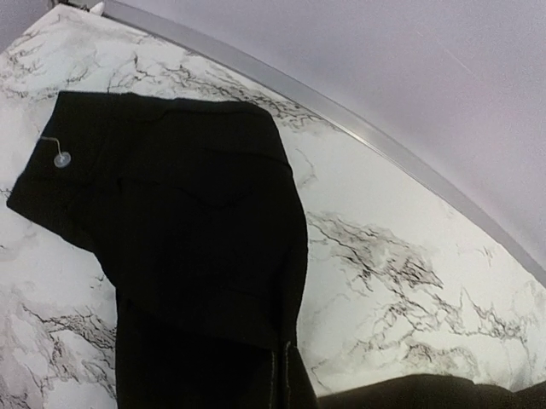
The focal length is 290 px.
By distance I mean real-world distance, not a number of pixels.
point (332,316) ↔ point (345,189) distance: 81 mm.
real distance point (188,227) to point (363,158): 128 mm.
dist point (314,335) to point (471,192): 185 mm.
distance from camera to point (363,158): 196 mm.
